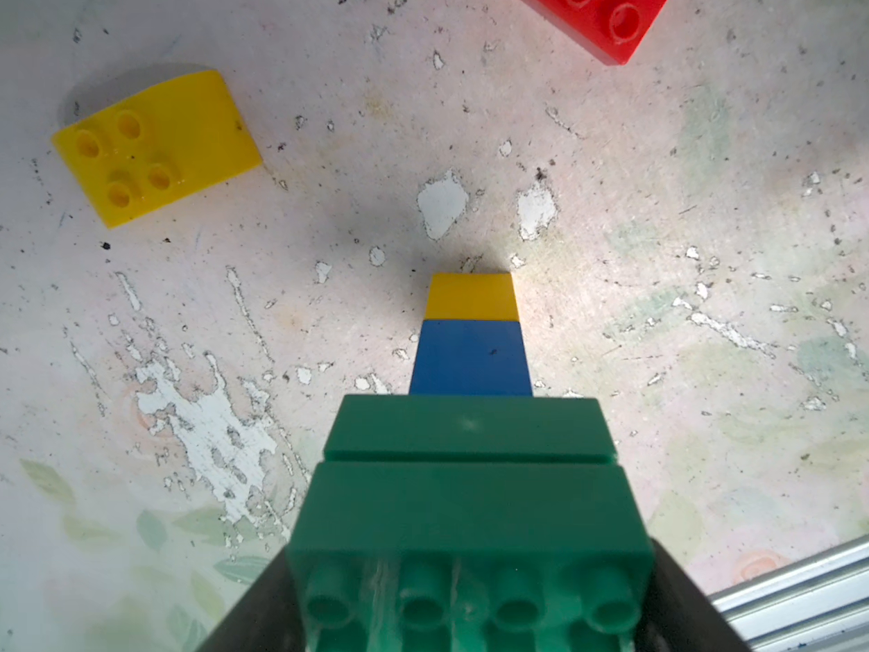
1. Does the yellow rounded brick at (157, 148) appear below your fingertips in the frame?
no
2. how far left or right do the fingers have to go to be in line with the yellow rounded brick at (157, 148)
4.0 in to the left
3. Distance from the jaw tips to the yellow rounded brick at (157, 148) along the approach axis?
3.6 in
